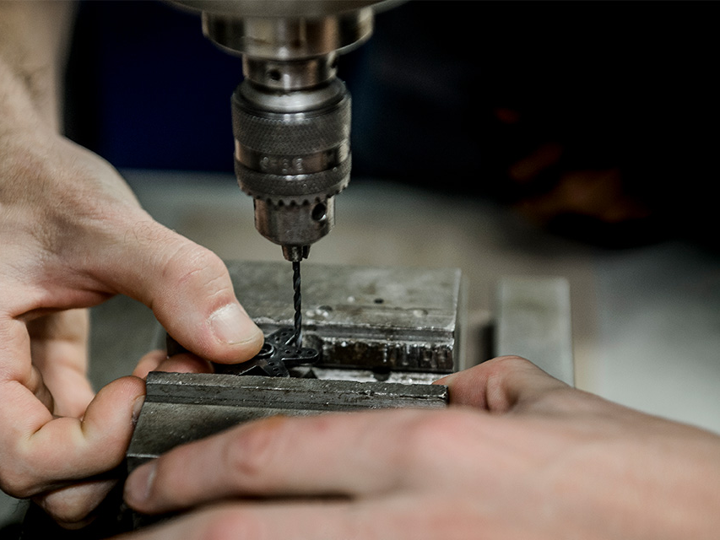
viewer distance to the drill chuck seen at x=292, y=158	45.2 cm
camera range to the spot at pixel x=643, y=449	39.5 cm
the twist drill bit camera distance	52.7 cm
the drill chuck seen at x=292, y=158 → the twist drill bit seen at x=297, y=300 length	9.0 cm
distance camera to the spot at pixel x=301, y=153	45.0 cm
